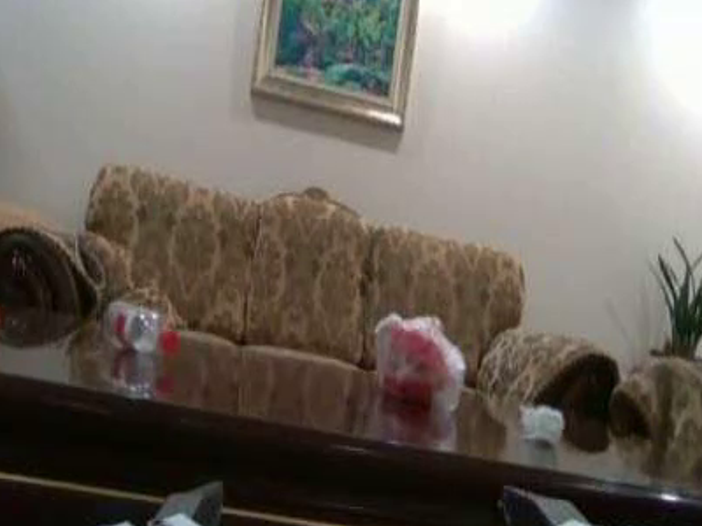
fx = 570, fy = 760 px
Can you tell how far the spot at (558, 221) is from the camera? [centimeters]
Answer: 318.0
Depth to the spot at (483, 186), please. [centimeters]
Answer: 311.6
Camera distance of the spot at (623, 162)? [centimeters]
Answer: 324.9
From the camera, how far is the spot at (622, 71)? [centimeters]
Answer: 326.1
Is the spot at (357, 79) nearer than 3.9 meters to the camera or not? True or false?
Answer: true
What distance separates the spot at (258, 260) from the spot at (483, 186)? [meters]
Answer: 1.273
